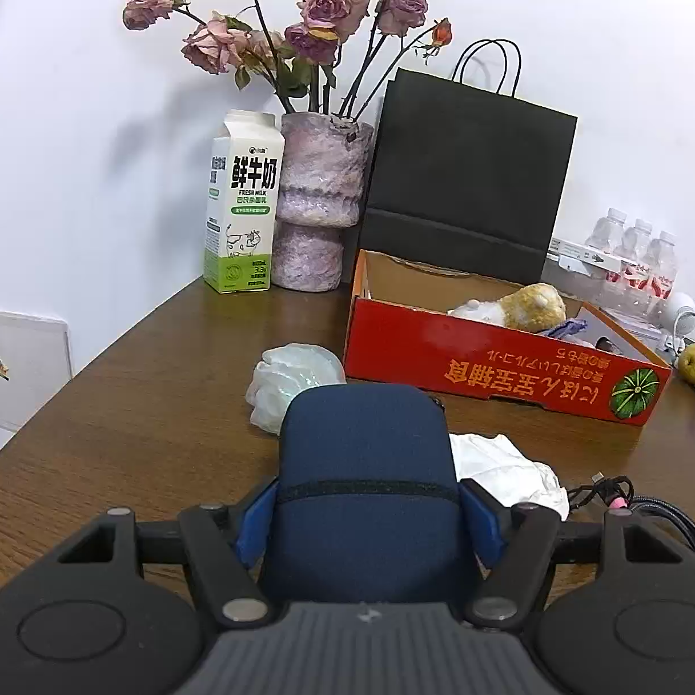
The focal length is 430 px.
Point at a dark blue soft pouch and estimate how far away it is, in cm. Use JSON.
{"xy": [368, 457], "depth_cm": 13.3}
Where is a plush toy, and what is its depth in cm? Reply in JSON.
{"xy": [536, 306], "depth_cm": 41.3}
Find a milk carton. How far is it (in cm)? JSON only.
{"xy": [242, 206], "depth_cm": 46.0}
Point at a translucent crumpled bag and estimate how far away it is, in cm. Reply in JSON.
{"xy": [288, 377], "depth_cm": 23.8}
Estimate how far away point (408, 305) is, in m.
0.554
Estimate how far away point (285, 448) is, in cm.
13.9
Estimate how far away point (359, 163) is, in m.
0.495
